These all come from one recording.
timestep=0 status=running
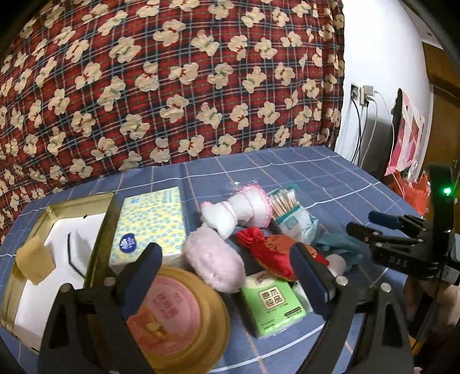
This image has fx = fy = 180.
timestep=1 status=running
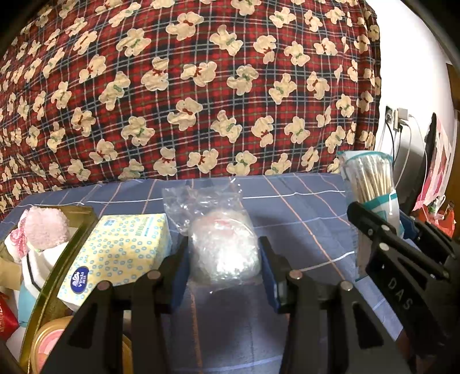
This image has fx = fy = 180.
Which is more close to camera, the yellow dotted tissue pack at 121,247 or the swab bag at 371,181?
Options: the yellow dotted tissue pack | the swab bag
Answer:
the swab bag
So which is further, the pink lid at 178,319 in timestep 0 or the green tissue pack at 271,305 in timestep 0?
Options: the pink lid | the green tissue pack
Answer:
the green tissue pack
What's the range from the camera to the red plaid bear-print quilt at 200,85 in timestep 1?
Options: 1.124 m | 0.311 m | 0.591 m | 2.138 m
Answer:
0.311 m
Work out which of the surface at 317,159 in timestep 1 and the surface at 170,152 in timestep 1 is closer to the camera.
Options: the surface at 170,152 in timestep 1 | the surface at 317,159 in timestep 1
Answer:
the surface at 170,152 in timestep 1
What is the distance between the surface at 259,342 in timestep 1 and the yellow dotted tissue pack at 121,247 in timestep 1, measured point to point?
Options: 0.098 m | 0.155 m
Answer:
0.155 m
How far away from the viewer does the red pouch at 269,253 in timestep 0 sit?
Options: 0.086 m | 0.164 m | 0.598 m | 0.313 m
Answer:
0.164 m
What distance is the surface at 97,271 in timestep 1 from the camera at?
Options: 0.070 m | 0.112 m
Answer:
0.112 m
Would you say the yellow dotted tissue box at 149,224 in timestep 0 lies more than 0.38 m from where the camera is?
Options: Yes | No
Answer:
No
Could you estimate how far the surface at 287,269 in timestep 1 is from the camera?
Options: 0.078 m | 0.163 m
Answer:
0.078 m
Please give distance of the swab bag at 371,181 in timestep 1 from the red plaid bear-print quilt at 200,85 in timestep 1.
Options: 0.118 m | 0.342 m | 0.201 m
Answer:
0.342 m
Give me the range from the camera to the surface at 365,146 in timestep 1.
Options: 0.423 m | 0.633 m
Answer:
0.423 m
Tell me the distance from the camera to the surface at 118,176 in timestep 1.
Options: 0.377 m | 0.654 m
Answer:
0.377 m
